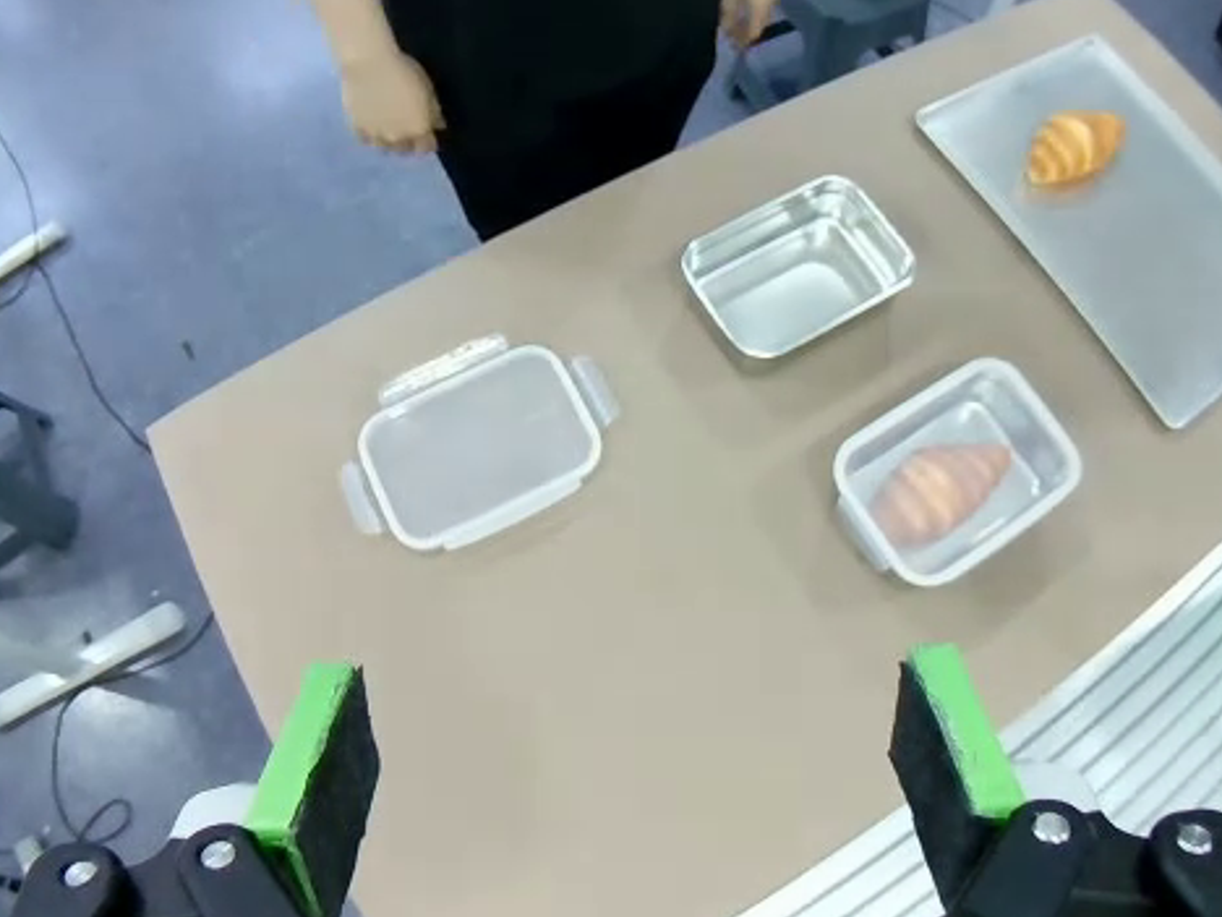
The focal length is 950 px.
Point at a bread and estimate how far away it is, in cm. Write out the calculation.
Location: (943, 482)
Opposite edges: (911, 456), (971, 515)
Apparent size = sqrt((971 - 911)^2 + (515 - 456)^2) = 84 px
Physical size ≈ 7.0 cm
Depth = focal length * physical size / apparent size = 950 * 7.0 / 84 = 79.2 cm
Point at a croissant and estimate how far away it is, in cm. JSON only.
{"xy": [1079, 142], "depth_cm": 85.4}
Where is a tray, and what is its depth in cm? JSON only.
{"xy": [1165, 257], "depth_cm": 85.8}
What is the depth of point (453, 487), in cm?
76.2
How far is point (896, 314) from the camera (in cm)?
82.9
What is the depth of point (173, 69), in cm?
208.7
